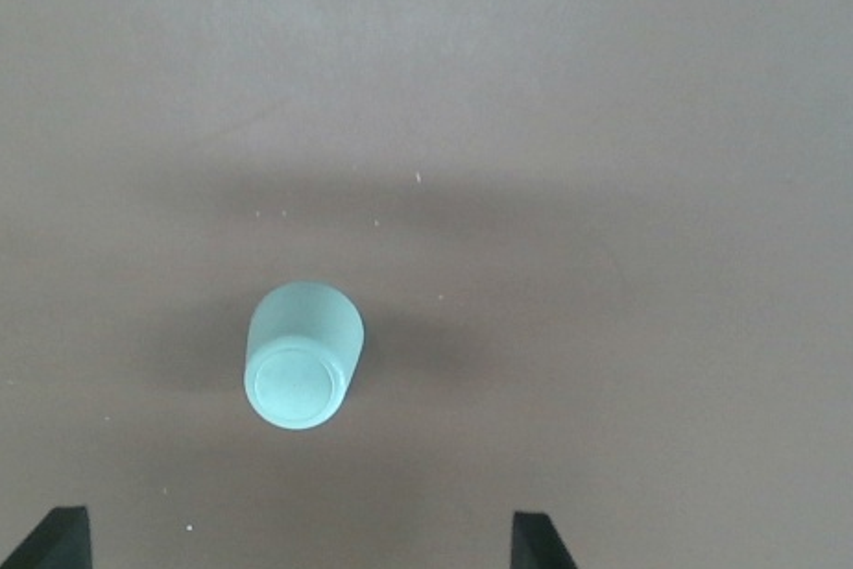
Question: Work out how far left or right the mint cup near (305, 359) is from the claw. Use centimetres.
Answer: 1.4 centimetres left

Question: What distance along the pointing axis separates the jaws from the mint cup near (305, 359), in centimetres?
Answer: roughly 23.0 centimetres

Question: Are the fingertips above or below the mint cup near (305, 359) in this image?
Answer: below

